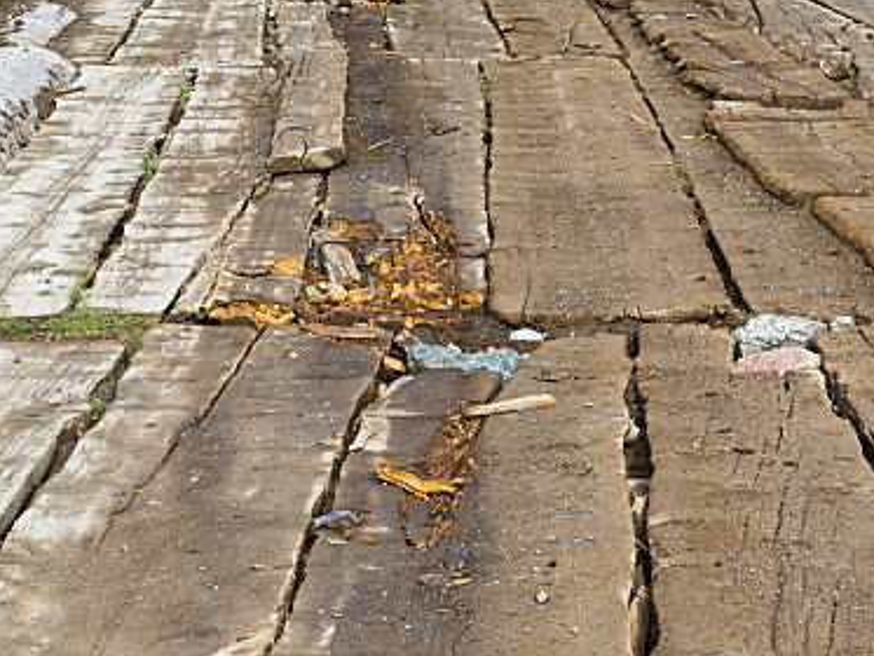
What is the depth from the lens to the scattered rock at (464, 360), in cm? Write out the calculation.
Edge pixels: (405, 350), (524, 360)
Real span across the line of sight ~ 26.0 cm
Span in pixels = sqrt((524 - 405)**2 + (360 - 350)**2) = 119 px
Focal length ~ 2120 px
Distance = focal length * real span / span in pixels = 2120 * 26.0 / 119 = 463.2 cm
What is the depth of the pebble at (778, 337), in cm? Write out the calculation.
Edge pixels: (733, 338), (823, 326)
Real span across the line of sight ~ 20.3 cm
Span in pixels = sqrt((823 - 733)**2 + (338 - 326)**2) = 91 px
Distance = focal length * real span / span in pixels = 2120 * 20.3 / 91 = 472.9 cm
